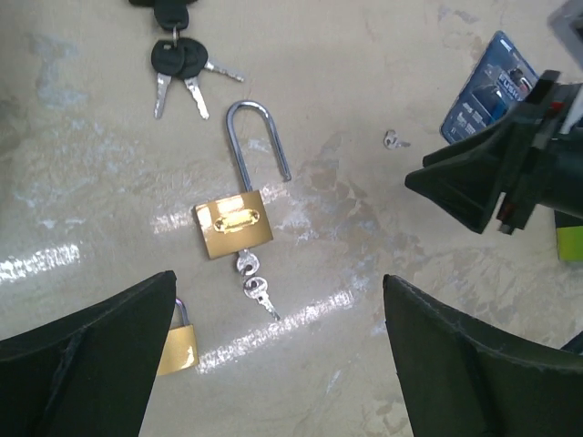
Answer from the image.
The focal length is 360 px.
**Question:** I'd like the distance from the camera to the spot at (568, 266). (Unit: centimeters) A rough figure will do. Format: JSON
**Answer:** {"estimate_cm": 47}

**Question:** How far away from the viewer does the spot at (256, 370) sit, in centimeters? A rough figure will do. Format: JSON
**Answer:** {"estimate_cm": 30}

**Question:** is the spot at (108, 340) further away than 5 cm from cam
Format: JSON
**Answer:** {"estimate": true}

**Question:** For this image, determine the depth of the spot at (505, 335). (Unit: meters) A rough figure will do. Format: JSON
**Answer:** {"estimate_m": 0.08}

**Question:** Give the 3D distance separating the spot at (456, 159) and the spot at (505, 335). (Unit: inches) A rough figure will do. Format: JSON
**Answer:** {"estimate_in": 8}

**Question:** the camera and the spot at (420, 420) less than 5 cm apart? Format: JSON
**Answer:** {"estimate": false}

